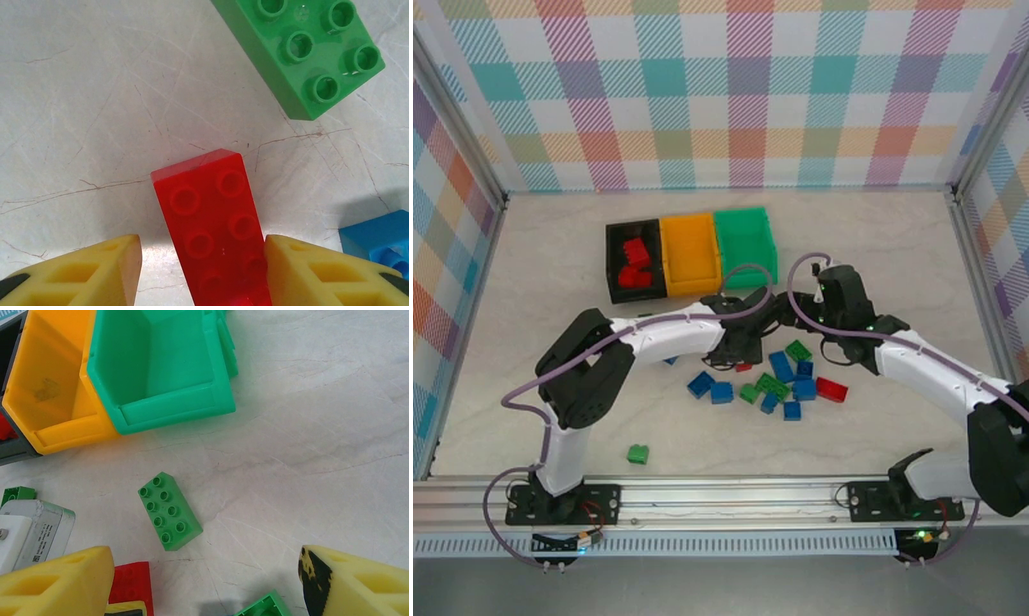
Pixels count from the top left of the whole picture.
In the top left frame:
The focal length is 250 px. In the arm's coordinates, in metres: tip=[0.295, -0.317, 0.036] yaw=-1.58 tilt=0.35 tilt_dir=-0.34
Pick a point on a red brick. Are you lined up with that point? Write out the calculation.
Red brick: at (215, 236)
Spot straight below the gripper: (203, 248)
Offset right in the picture ≈ 0.003 m
Offset up in the picture ≈ 0.009 m
Picture right, in the arm's axes = (cos(yaw), sin(yaw)) = (cos(-1.58), sin(-1.58)) = (-0.009, -1.000)
Picture up, in the arm's axes = (-sin(yaw), cos(yaw)) = (1.000, -0.009)
Move = offset right · picture right + offset up · picture up = 0.003 · (-0.009, -1.000) + 0.009 · (1.000, -0.009) = (0.009, -0.003) m
New position = tip + move = (0.295, -0.317) + (0.009, -0.003) = (0.304, -0.320) m
Distance to move = √(0.009² + (-0.003)²) = 0.009 m
Lined up (within 0.02 m)? 0.009 < 0.02, so yes
